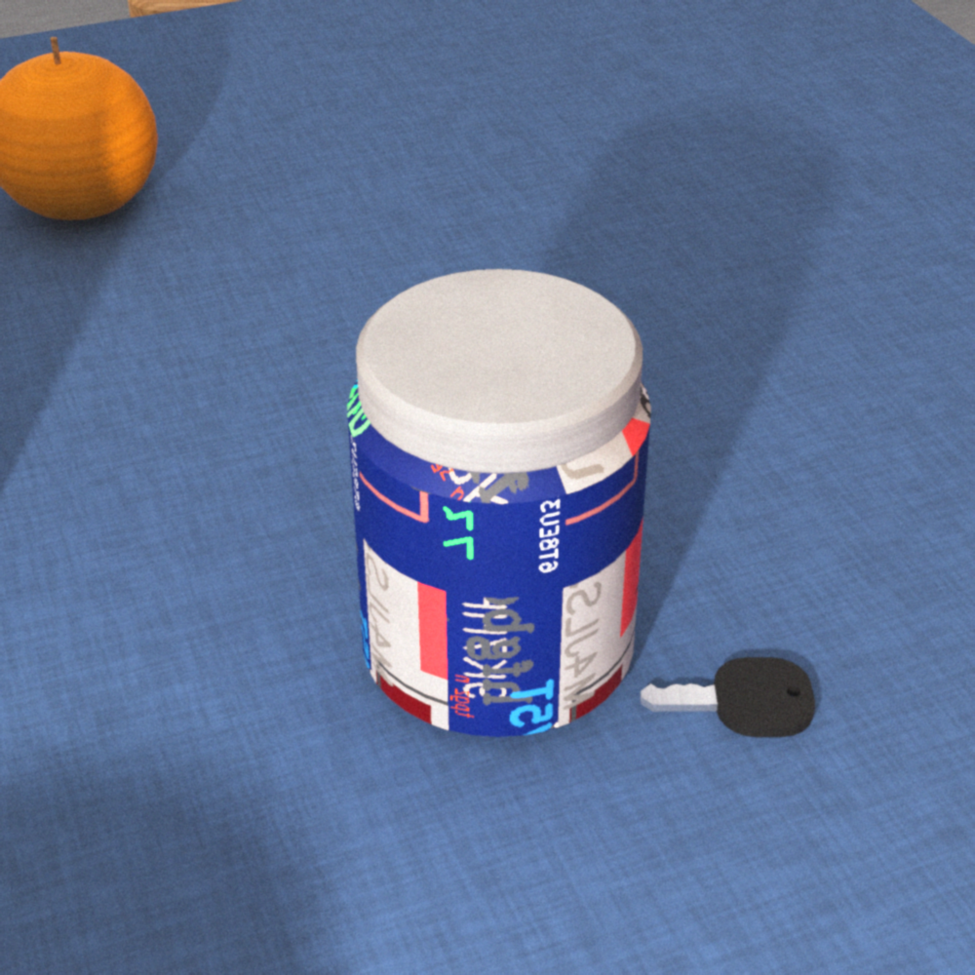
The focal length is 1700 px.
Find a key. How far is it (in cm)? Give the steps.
Pixel: (746, 697)
Opposite edges: (641, 697), (813, 697)
Size in the image = 813 − 641 = 172 px
Actual size ≈ 4.8 cm
Distance from the camera = focal length × actual size ÷ size in the image = 1700 × 4.8 ÷ 172 = 47.4 cm
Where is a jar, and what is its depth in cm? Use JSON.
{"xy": [498, 499], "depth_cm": 40.8}
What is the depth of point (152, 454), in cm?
56.5
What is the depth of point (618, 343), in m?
0.425
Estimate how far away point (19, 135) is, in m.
0.641
